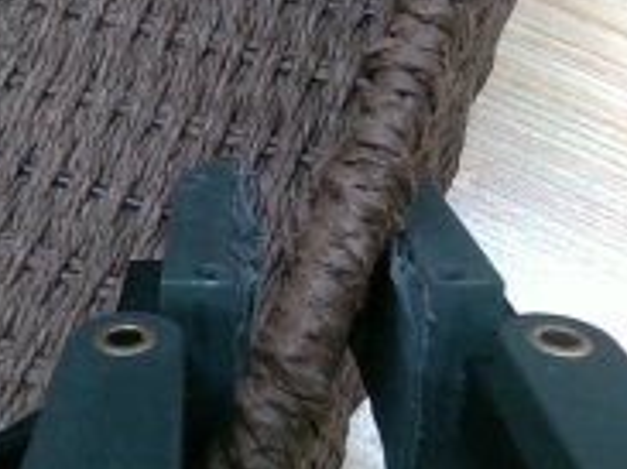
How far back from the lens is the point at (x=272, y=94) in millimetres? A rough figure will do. 186
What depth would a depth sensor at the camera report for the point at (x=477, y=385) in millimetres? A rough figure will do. 74
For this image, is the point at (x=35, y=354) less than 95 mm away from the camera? no
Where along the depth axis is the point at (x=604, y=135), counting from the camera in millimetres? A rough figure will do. 205
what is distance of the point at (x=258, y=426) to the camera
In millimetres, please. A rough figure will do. 78
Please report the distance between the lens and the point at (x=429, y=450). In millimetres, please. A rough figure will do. 80
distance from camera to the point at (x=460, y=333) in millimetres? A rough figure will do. 76
